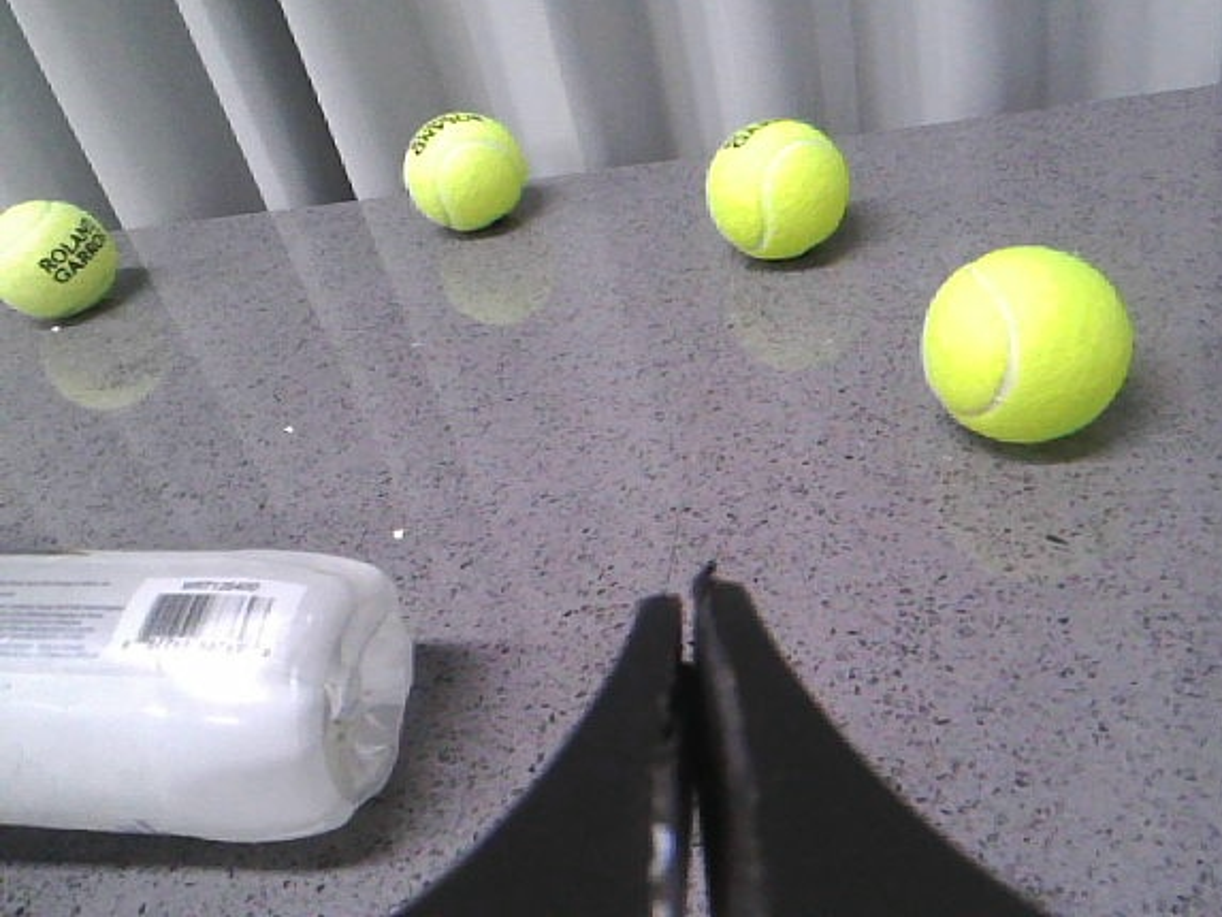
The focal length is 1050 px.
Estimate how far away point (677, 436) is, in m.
0.411
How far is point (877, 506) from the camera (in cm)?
35.5
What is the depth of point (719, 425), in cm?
41.1
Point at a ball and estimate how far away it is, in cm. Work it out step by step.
Location: (1026, 346)
Edges: (935, 390), (1120, 298)
Apparent size = √((1120 − 935)² + (390 − 298)²) = 207 px
True size ≈ 6.6 cm
Distance from the camera = focal length × true size ÷ apparent size = 1050 × 6.6 ÷ 207 = 33.5 cm
